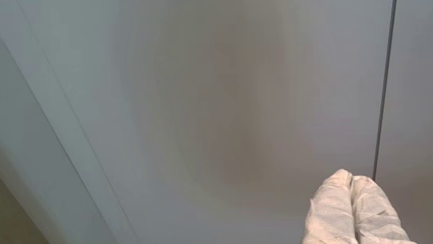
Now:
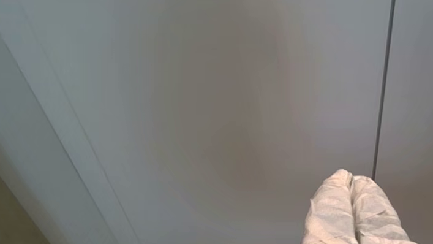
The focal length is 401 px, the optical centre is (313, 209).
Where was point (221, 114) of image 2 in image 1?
[220, 114]
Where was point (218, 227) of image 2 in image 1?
[217, 227]
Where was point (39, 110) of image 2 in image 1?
[38, 109]
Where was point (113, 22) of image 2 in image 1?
[111, 22]
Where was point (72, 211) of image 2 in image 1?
[71, 211]
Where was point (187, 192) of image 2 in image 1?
[186, 192]
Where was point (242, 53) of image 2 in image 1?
[241, 53]
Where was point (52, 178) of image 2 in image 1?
[51, 178]
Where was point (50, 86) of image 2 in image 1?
[49, 86]
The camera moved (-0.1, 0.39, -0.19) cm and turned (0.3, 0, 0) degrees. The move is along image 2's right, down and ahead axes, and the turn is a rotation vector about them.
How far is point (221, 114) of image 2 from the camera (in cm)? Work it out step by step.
Same point in image 1: (220, 114)
Lens distortion: small
Without the rotation = (220, 114) rotated by (-0.3, 0, 0) degrees = (220, 116)
Disparity in y = 116 - 114 = 2 px, too small to triangulate
Depth by eye ≈ 60.7 cm
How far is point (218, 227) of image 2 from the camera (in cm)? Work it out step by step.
Same point in image 1: (217, 227)
Lens distortion: small
Without the rotation = (217, 227) rotated by (-0.3, 0, 0) degrees = (217, 229)
Disparity in y = 229 - 227 = 2 px, too small to triangulate
Depth by eye ≈ 79.1 cm
